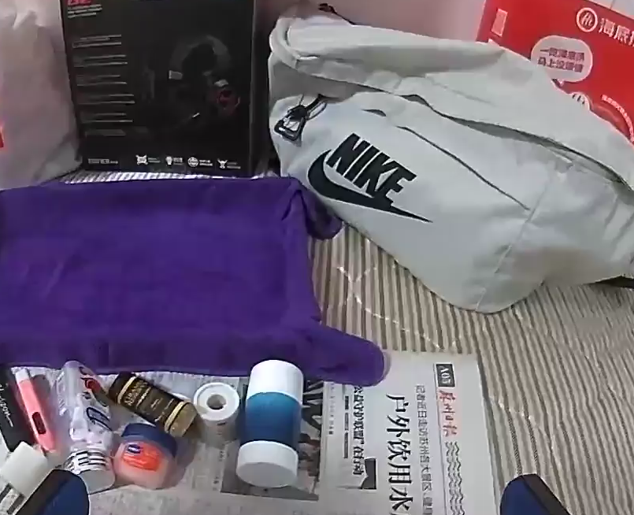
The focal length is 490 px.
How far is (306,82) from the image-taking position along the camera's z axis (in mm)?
463

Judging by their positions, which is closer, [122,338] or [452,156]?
[122,338]

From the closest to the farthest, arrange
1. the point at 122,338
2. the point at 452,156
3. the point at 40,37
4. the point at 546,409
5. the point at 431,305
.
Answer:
the point at 122,338 < the point at 546,409 < the point at 452,156 < the point at 431,305 < the point at 40,37

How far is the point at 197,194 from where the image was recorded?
0.468 metres

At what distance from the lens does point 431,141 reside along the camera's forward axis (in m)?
0.383

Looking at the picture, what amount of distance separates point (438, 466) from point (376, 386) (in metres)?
0.073

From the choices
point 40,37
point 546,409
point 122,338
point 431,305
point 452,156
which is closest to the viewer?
point 122,338

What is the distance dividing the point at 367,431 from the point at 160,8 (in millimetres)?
431

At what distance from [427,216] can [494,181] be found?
0.217ft

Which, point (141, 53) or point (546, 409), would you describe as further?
point (141, 53)

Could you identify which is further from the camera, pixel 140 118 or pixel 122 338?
pixel 140 118

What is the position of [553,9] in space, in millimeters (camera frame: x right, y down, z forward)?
(231, -254, 396)

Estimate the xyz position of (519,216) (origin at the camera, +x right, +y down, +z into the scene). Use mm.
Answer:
(149, -34, 337)

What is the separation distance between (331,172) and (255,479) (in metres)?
0.290

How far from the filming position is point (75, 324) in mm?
351

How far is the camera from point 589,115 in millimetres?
322

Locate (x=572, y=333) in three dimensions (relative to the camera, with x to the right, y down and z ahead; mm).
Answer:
(238, 62, 402)

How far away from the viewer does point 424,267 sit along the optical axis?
0.414 meters

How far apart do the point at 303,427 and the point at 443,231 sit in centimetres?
19.0

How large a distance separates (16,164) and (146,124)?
0.160 meters

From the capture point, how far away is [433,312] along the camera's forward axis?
1.328 ft

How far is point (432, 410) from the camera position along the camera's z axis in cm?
31.4

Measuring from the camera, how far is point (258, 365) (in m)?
0.306
